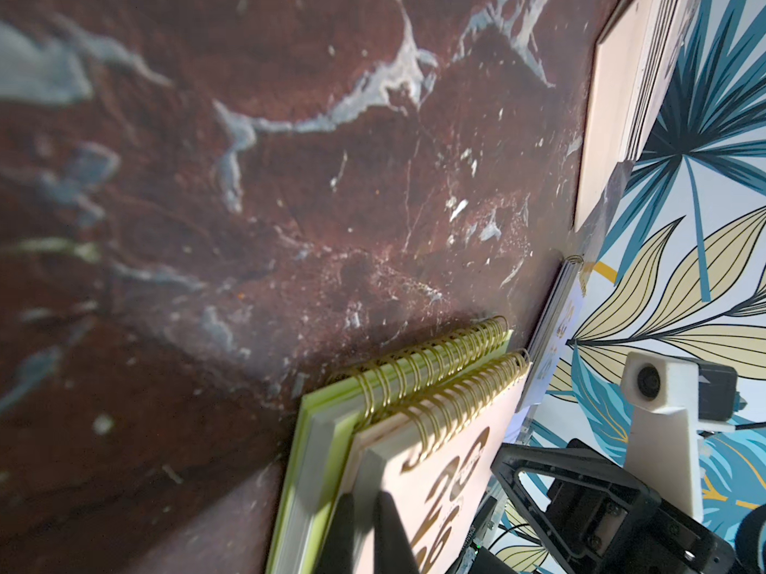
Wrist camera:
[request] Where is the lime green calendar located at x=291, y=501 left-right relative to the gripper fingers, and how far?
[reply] 2.0 cm left.
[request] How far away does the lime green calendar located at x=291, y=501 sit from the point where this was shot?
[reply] 10.2 cm.
